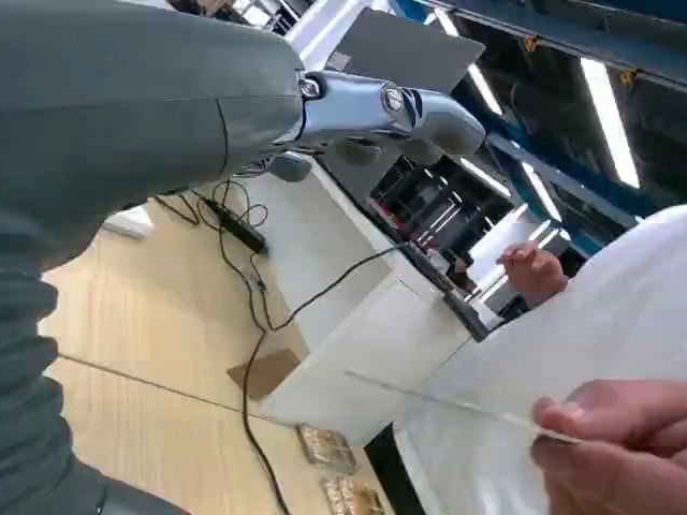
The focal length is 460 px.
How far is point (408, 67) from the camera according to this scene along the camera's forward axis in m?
0.62

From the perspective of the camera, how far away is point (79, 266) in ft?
1.59

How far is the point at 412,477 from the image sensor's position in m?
0.63

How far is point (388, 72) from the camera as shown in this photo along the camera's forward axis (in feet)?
2.12

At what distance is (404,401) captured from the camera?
63.0cm

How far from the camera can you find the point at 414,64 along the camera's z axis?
24.12 inches

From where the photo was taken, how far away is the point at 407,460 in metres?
0.64

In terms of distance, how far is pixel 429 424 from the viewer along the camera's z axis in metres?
0.66
